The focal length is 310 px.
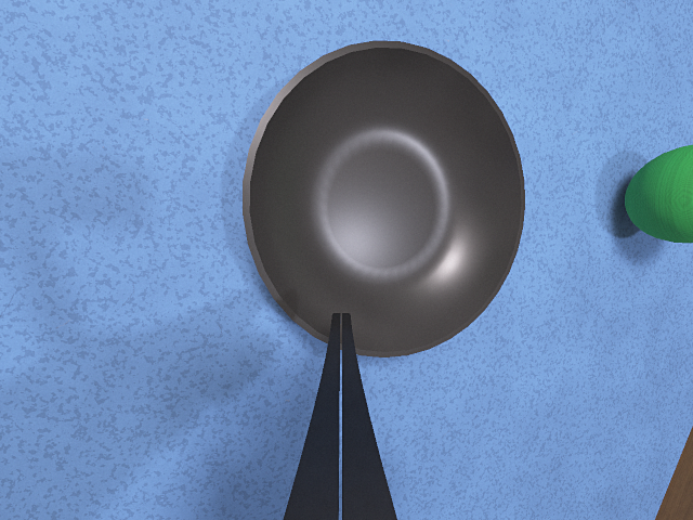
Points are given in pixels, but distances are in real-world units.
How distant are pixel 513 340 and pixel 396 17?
0.722 ft

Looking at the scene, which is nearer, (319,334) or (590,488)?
(319,334)

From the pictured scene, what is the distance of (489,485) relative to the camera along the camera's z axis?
0.233m

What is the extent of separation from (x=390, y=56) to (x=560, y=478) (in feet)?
1.098

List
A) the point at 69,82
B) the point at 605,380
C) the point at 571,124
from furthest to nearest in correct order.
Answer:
the point at 605,380
the point at 571,124
the point at 69,82

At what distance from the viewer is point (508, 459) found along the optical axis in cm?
23.6

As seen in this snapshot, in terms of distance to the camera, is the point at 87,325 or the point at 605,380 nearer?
the point at 87,325

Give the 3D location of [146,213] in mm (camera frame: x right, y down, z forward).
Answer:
(-94, -22, 147)

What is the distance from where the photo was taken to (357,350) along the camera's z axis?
156 millimetres

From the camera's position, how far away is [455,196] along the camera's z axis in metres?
0.190

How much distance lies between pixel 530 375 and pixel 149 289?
0.257 m

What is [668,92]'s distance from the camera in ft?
0.809

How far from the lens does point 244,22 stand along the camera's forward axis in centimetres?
15.1

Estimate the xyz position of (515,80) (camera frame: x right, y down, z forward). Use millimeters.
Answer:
(110, -116, 202)

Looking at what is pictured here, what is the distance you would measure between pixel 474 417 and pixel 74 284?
25.0cm

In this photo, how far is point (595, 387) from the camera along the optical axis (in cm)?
25.7

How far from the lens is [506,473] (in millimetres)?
237
